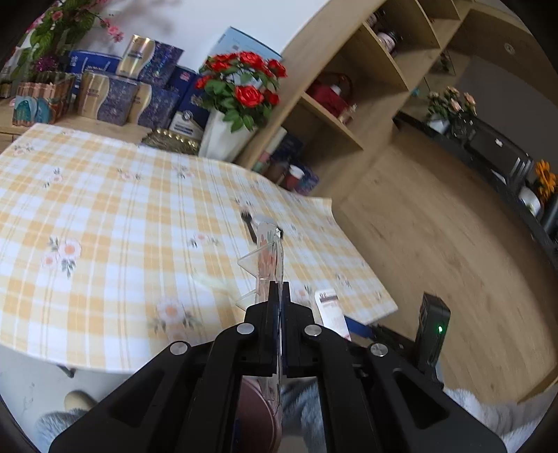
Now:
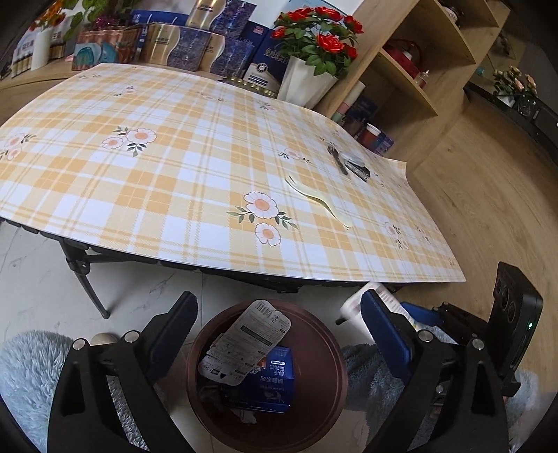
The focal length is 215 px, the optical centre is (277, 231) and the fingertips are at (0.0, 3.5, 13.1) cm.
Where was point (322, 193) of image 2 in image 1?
[228, 279]
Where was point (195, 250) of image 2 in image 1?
[129, 361]
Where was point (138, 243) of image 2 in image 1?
[92, 362]
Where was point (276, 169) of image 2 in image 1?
[183, 265]
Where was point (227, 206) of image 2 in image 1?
[145, 319]
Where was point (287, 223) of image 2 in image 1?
[193, 324]
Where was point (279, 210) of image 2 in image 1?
[186, 312]
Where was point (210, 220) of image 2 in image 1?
[134, 335]
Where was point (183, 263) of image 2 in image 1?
[123, 372]
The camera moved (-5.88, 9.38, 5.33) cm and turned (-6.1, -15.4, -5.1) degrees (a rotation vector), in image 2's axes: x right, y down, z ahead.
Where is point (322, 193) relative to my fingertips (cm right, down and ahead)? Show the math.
Match in image 1: (228, 279)
Lens distortion: small
Without the rotation = (228, 279) rotated by (6.1, 15.4, 5.1) degrees = (284, 253)
Parallax in y = 253 - 193 = 60 px
Pixels from centre = 253 - 231 = 22 px
Depth = (focal length * move down - pixels from centre * move ahead) / parallax = (215 * 9.38 - 22 * 5.33) / 60 = (2016.7 - 117.26) / 60 = 1899.44 / 60 = 31.7 cm
Right of the camera ~ 6.9 cm
Down from the camera ~ -5.8 cm
Offset = (right, down, depth) - fingertips = (6.9, -5.8, 31.7) - (0.0, 3.5, 13.1) = (6.9, -9.3, 18.6) cm
Would the fingertips close on that exact spot? no
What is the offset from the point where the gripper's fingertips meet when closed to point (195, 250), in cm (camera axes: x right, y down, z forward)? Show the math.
Match in image 1: (129, 361)
Lens distortion: too large to triangulate
Estimated depth ~ 15.6 cm
Right of the camera ~ -6.3 cm
Down from the camera ~ 1.4 cm
Offset = (right, down, depth) - fingertips = (-6.3, 1.4, 15.6) - (0.0, 3.5, 13.1) = (-6.3, -2.1, 2.5) cm
Would the fingertips close on that exact spot? no
